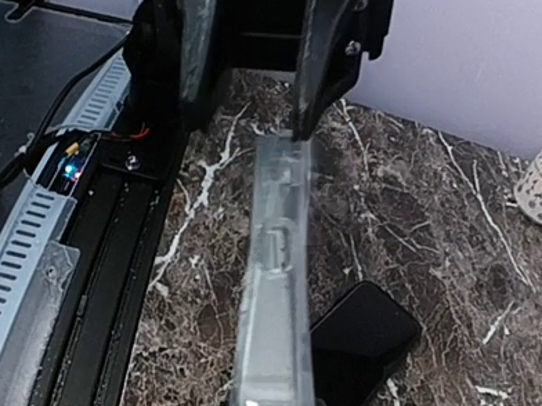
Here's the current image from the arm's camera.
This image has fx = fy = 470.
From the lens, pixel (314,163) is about 0.53 meters away.
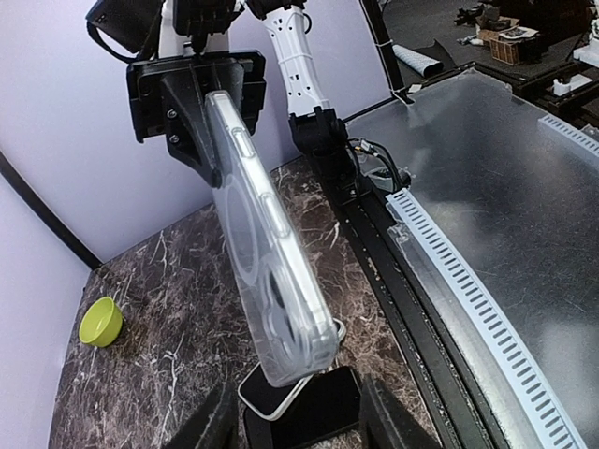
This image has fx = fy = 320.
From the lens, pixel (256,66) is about 0.22 meters away.
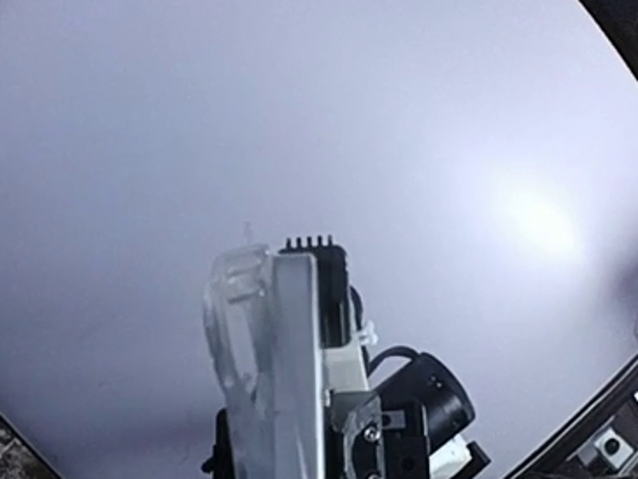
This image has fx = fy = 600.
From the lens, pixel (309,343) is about 0.10 meters away.
